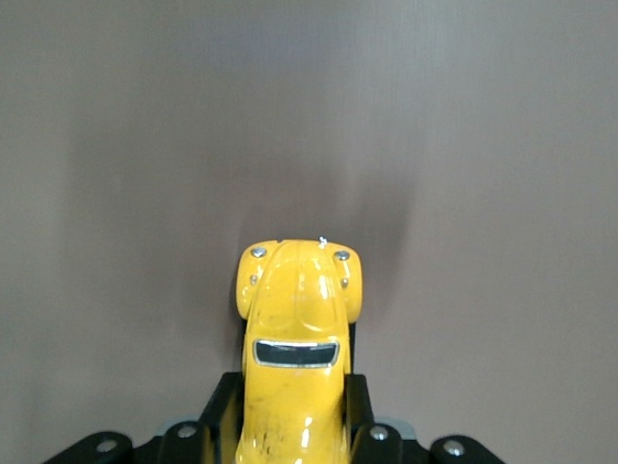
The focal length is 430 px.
1. Please report the distance between the lens and the spot at pixel [52, 417].
(a) 174 millimetres
(b) 50 millimetres
(c) 323 millimetres
(d) 93 millimetres
(a) 174 millimetres
2. Compute the norm of the vector from the spot at pixel [550, 267] to the yellow beetle car seen at [295, 357].
(a) 431 millimetres
(b) 117 millimetres
(c) 828 millimetres
(d) 225 millimetres
(b) 117 millimetres
3. Compute the depth of the yellow beetle car seen at [295, 357] in camera coordinates.
(a) 223 millimetres
(b) 140 millimetres
(b) 140 millimetres
4. I want to know how far the spot at pixel [52, 417] is from the spot at pixel [127, 129].
(a) 69 millimetres
(b) 120 millimetres
(b) 120 millimetres
5. Report the depth value at the spot at pixel [491, 218].
(a) 113 millimetres
(b) 72 millimetres
(c) 176 millimetres
(c) 176 millimetres
6. The spot at pixel [349, 93] closer than 70 millimetres to the lens?
(a) Yes
(b) No
(b) No
7. Less than 80 millimetres between the lens and the spot at pixel [303, 244]?
(a) No
(b) Yes
(a) No
8. Depth to the spot at pixel [127, 129], please.
(a) 413 millimetres
(b) 170 millimetres
(c) 265 millimetres
(d) 645 millimetres
(b) 170 millimetres
